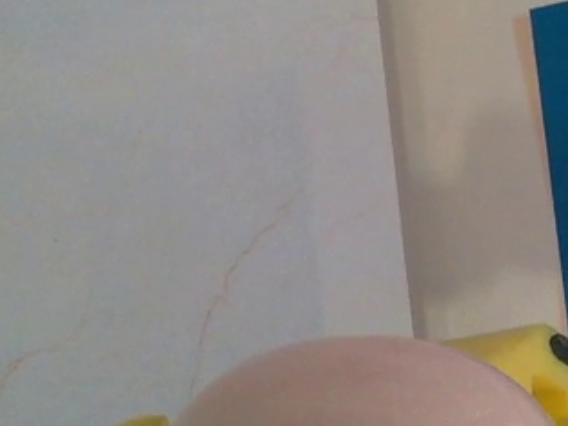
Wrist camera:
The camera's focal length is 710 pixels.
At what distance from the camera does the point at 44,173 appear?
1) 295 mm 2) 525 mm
1
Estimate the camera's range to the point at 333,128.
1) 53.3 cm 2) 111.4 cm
1
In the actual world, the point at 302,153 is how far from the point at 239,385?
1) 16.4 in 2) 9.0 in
1
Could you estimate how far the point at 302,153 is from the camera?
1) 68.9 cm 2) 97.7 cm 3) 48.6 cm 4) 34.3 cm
3
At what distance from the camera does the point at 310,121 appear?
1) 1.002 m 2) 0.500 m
2
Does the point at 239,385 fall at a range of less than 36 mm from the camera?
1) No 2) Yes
1
